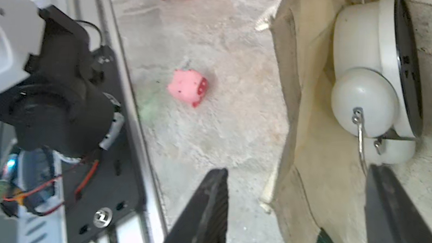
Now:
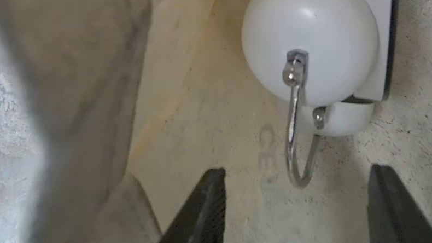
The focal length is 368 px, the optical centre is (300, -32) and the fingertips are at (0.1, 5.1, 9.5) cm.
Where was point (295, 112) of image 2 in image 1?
[361, 141]
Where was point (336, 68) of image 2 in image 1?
[377, 115]
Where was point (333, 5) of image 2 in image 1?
[372, 84]
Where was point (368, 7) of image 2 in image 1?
[389, 83]
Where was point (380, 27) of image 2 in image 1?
[397, 92]
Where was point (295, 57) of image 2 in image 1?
[356, 110]
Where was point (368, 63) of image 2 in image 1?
[394, 111]
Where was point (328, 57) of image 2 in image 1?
[372, 110]
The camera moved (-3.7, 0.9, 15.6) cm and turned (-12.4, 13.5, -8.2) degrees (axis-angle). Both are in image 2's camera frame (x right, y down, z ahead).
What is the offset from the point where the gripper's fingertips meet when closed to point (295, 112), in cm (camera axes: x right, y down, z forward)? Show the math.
Same point in image 1: (361, 141)
Lens distortion: small, but non-square pixels can throw off triangulation
Depth by eye ≈ 14.3 cm
Right of the camera ≈ -0.2 cm
Down from the camera ≈ 5.2 cm
Offset = (right, down, depth) − fingertips = (-0.2, 5.2, 14.3) − (0.1, 5.1, 9.5) = (-0.3, 0.1, 4.8) cm
Between the fingers? no
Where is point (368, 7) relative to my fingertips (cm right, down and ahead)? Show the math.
Same point in image 1: (389, 83)
Lens distortion: small
With the camera's turn undone = (389, 83) rotated by (12.4, -13.5, 8.2) degrees = (288, 3)
Shift in x = 288 − 368 = -80 px
Pixels from centre = 288 − 300 = -12 px
Depth = (focal length × move right − pixels from centre × move ahead) ÷ shift = (368 × (-3.7) − (-12) × 15.6) ÷ (-80) = (-1361.6 − (-187.2)) ÷ (-80) = -1174.4 ÷ (-80) = 14.7 cm
Right of the camera = (x − centre x) × depth ÷ focal length = (368 − 300) × 14.7 ÷ 368 = 2.7 cm
Down from the camera = (y − centre y) × depth ÷ focal length = (7 − (-32)) × 14.7 ÷ 368 = 1.6 cm
Offset = (right, down, depth) − fingertips = (2.7, 1.6, 14.7) − (0.1, 5.1, 9.5) = (2.6, -3.5, 5.2) cm
Between the fingers? no
